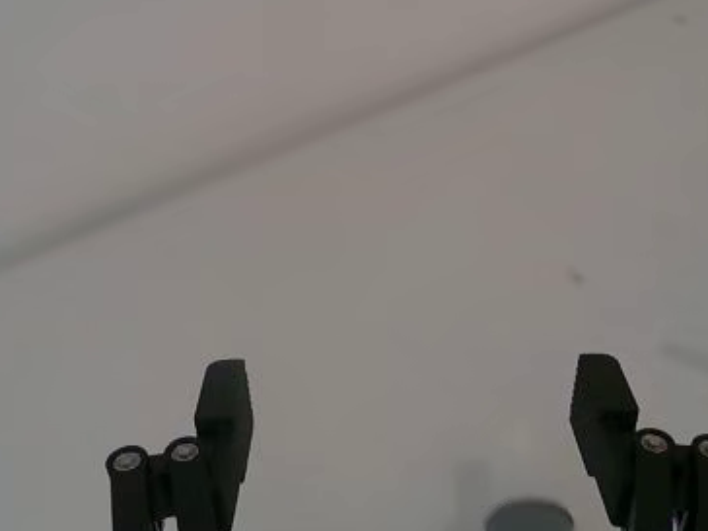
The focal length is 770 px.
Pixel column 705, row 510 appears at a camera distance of 12 centimeters.
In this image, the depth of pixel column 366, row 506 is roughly 21 centimeters.
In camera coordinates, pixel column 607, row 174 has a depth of 36 centimeters.
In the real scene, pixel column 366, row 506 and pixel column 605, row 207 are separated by 19 centimeters, point to point.
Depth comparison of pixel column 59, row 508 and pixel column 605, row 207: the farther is pixel column 605, row 207.
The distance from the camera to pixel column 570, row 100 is 42 centimeters.
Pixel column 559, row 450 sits 23 centimeters from the camera.
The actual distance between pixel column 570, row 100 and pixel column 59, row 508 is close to 33 centimeters.
